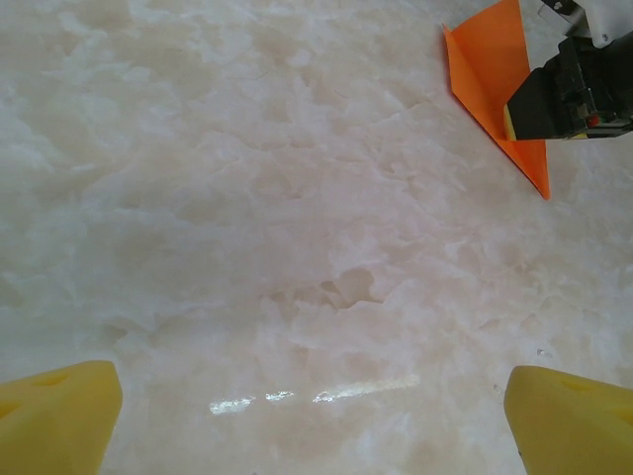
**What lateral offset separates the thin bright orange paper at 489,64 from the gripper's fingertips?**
6.4 inches right.

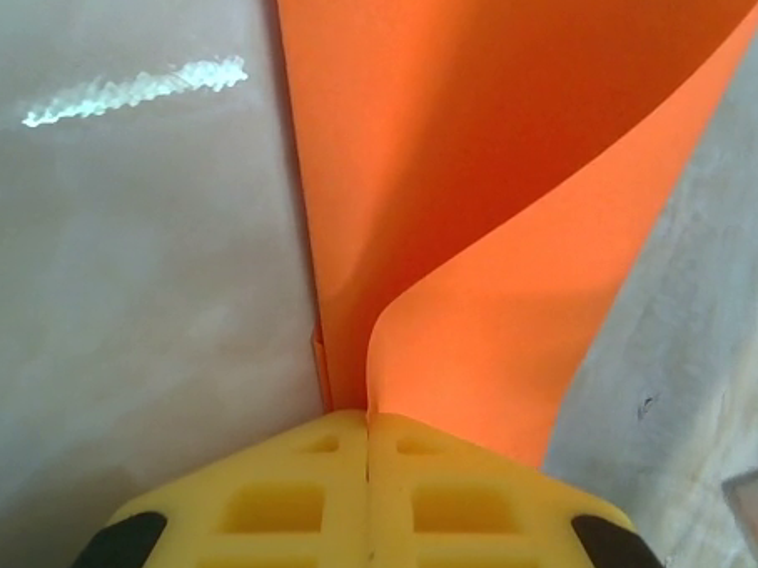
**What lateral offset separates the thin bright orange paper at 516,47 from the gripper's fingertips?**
0.9 inches right.

